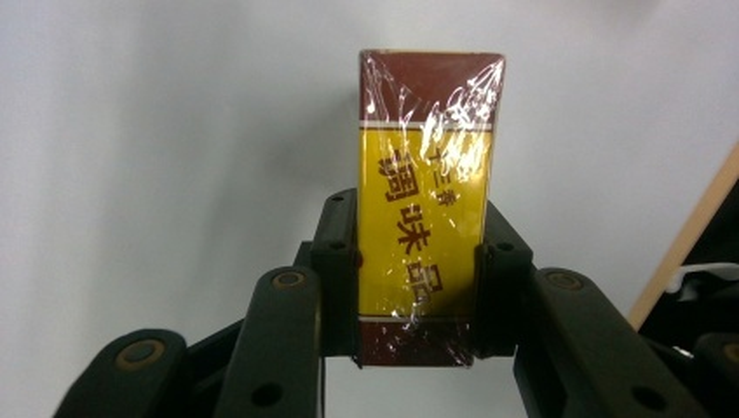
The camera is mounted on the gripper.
**What's the 3D distance the standing box @ (427, 201) to the spot at pixel (44, 223)?**
219 mm.

**Please compute the straight-line distance between the spot at pixel (68, 164) and the spot at pixel (478, 183).**
207 mm.

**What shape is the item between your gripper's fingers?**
A rectangular box

**How far does the spot at pixel (244, 138) lie from the point of view of this shot?**
189 mm.

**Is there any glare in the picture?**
Yes, bright reflections show on the clear plastic wrap around the held item.

**What depth would a depth sensor at the camera report for the spot at pixel (68, 164)?**
188 mm.

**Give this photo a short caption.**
Gripper holding a yellow and brown seasoning box

